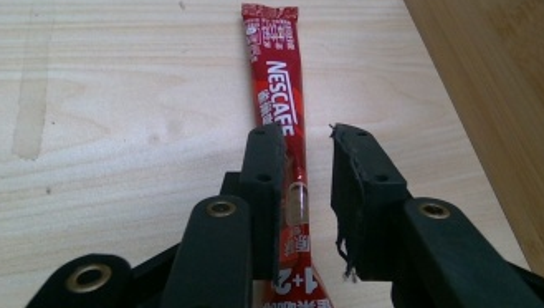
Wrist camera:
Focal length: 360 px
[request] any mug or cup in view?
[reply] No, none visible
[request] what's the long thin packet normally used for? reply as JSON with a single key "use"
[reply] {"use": "making a cup of instant coffee"}
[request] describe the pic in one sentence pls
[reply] A red Nescafe stick sachet lies on a pale wood-grain surface, with two dark gripper jaws in front of it and a browner wood surface at the right.
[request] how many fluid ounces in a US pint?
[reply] 16 fl oz
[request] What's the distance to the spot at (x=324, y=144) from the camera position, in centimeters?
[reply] 14.4 centimeters
